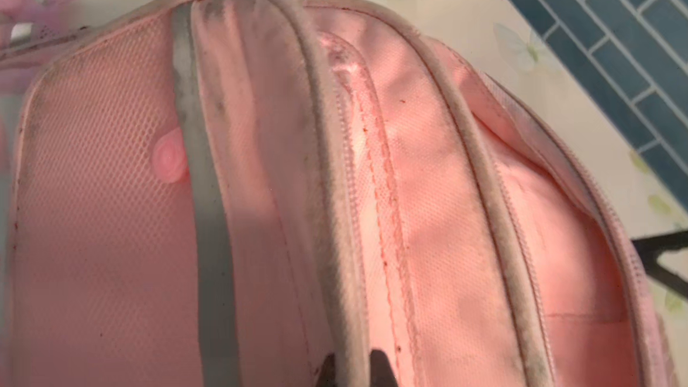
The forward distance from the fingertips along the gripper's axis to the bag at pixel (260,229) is 0.03 m.
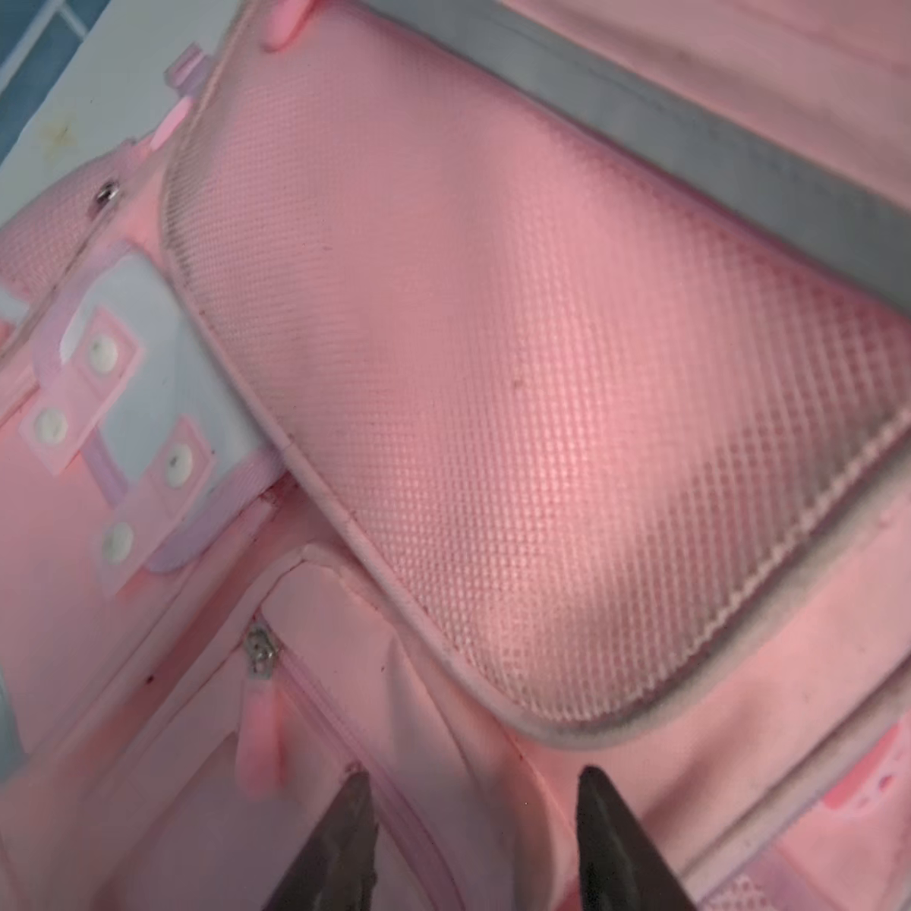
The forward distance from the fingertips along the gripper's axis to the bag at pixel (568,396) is 0.03 m.
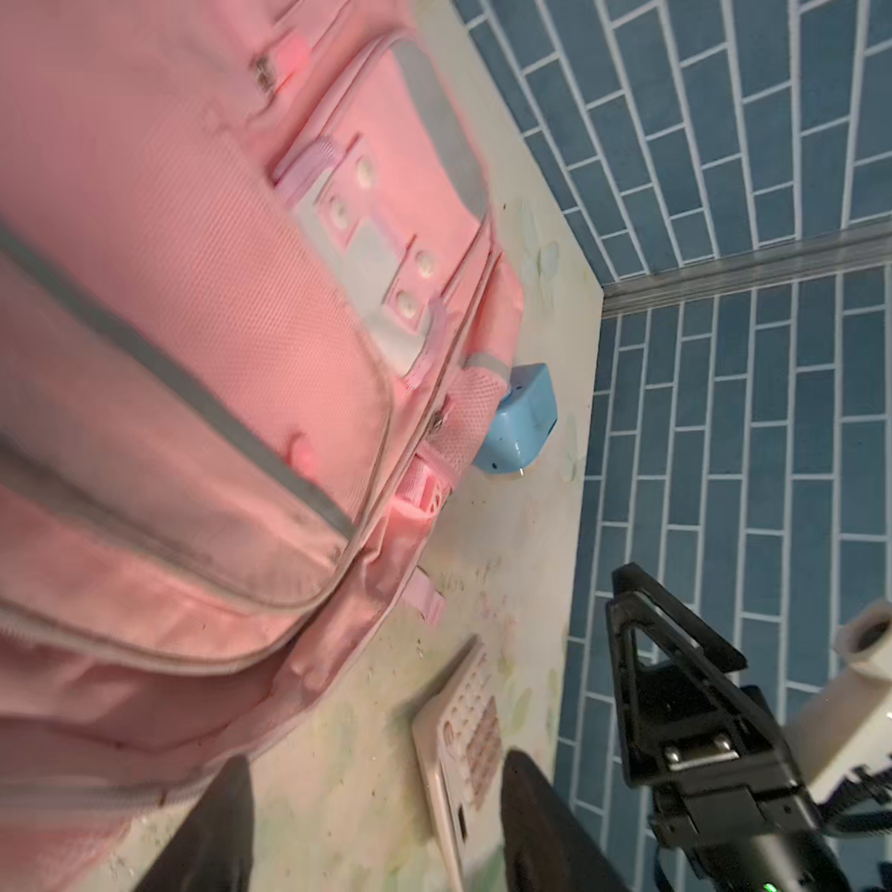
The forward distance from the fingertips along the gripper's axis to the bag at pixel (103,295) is 0.09 m.
